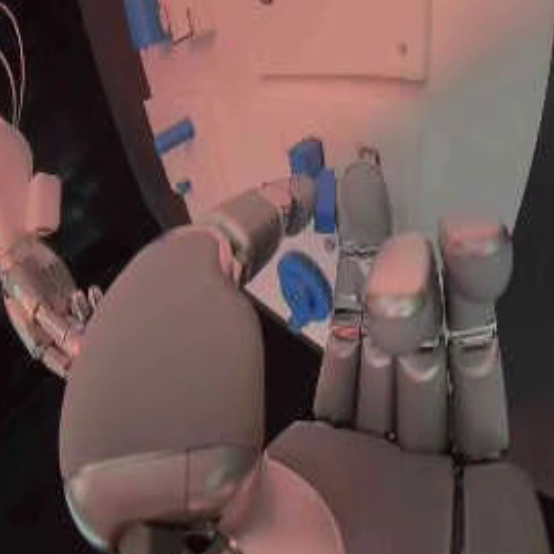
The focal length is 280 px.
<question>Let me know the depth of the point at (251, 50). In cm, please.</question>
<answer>From where the picture was taken, the point at (251, 50) is about 15.4 cm away.</answer>
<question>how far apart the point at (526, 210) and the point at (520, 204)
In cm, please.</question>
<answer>The vector from the point at (526, 210) to the point at (520, 204) has a length of 0.4 cm.</answer>
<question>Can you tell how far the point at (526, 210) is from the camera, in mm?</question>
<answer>The depth of the point at (526, 210) is 95 mm.</answer>
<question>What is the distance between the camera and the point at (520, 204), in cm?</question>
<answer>The distance from the camera to the point at (520, 204) is 9.5 cm.</answer>
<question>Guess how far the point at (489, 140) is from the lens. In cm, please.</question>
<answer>The camera sees the point at (489, 140) at a depth of 9.3 cm.</answer>
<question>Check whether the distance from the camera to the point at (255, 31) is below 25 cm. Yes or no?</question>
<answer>yes</answer>
